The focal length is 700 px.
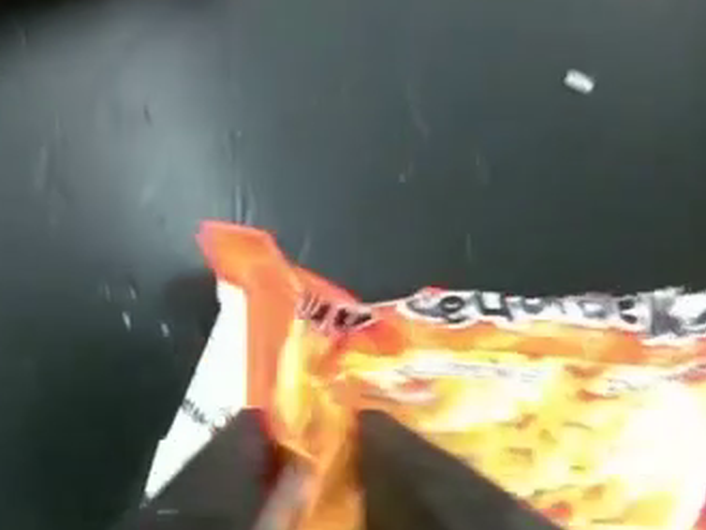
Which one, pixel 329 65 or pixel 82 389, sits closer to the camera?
pixel 82 389

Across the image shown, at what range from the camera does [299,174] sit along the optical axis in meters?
0.136

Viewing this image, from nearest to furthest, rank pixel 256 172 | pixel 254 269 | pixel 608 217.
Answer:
pixel 254 269 → pixel 256 172 → pixel 608 217

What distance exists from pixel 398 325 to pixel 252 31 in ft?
0.213

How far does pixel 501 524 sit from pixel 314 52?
9.9 centimetres

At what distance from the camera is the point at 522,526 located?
0.226 ft

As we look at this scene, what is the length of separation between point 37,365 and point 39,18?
2.46 inches

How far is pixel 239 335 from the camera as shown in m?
0.101

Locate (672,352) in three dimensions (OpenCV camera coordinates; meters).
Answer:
(0.049, 0.014, 0.116)

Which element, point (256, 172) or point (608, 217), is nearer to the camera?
point (256, 172)

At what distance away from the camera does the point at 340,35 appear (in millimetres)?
141

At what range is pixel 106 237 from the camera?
12.2cm

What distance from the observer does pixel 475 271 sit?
147 mm

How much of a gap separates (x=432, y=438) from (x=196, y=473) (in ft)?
0.121

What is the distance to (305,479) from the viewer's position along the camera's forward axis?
3.65 inches

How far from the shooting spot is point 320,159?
13.7 centimetres

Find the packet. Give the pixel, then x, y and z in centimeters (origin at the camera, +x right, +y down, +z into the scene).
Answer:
(586, 430), at (3.4, 2.4, 10.7)

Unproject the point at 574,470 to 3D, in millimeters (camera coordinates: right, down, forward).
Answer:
(31, 30, 103)
